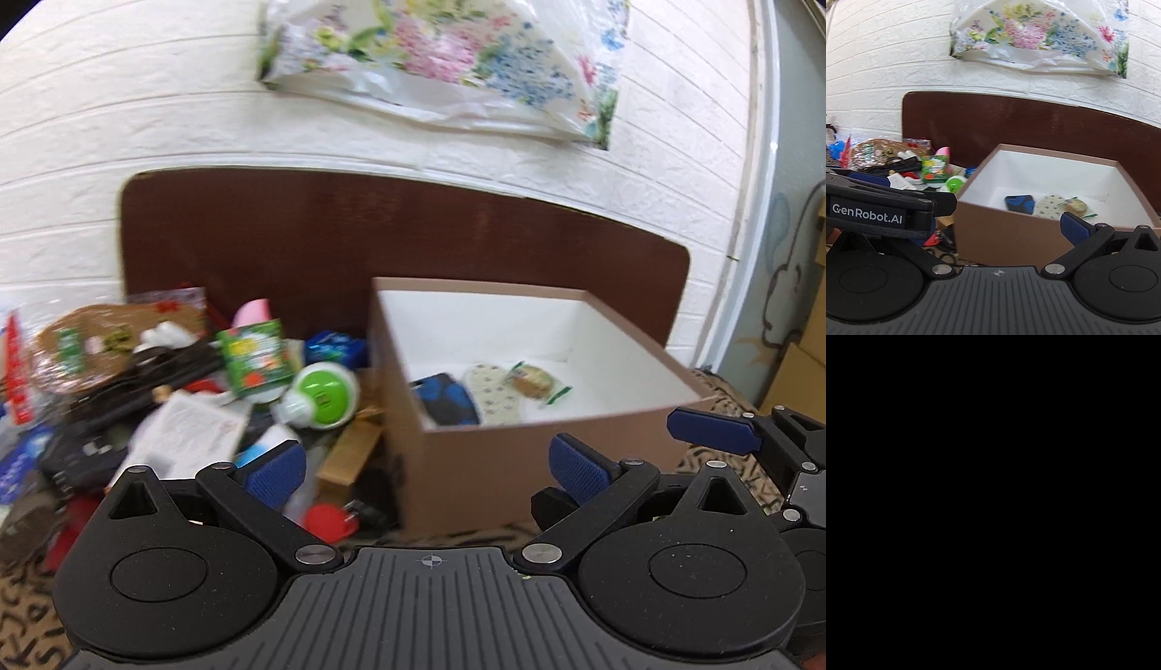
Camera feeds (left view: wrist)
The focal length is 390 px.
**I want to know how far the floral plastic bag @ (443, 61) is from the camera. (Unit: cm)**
33.4 cm.

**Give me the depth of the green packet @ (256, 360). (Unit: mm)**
322 mm.

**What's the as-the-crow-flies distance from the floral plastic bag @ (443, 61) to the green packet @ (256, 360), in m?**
0.367 m.

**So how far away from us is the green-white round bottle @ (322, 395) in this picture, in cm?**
33.2 cm.

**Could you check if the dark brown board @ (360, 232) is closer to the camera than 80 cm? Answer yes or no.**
Yes.

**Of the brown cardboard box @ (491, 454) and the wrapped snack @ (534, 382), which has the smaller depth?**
The brown cardboard box.

